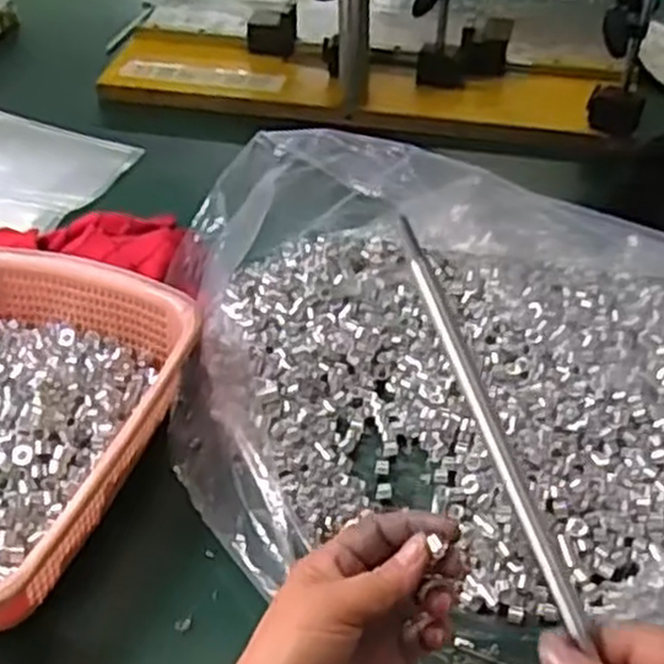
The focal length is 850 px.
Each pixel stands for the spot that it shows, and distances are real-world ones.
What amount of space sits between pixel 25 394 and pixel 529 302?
384mm

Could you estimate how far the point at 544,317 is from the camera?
67.2 centimetres

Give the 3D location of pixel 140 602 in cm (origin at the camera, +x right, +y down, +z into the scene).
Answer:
(-12.1, 17.0, 51.5)

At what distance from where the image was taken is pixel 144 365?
25.57 inches

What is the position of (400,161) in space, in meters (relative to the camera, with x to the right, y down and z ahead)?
(0.047, -0.116, 0.614)

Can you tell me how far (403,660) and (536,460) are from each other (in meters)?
0.205

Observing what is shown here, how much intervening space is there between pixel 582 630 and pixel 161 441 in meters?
0.335

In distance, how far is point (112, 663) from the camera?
485mm

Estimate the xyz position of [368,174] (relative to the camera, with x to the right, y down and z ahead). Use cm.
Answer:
(2.5, -10.8, 62.2)

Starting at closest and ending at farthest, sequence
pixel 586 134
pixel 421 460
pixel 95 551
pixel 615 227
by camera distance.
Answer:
pixel 95 551
pixel 421 460
pixel 615 227
pixel 586 134

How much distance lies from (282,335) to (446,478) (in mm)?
174

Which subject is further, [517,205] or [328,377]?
[517,205]

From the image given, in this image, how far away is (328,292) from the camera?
69.8 cm

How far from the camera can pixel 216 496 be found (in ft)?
1.884

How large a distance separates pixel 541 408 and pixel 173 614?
0.982 feet

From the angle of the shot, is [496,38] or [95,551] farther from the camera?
[496,38]

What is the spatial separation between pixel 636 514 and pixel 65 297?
445 millimetres

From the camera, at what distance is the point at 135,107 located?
1003mm

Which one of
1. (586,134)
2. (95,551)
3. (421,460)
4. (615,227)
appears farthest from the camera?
(586,134)

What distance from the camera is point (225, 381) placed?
2.096 ft

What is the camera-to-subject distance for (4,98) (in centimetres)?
120.3

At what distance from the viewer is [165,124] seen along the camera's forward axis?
1.009 metres

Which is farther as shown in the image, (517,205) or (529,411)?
(517,205)
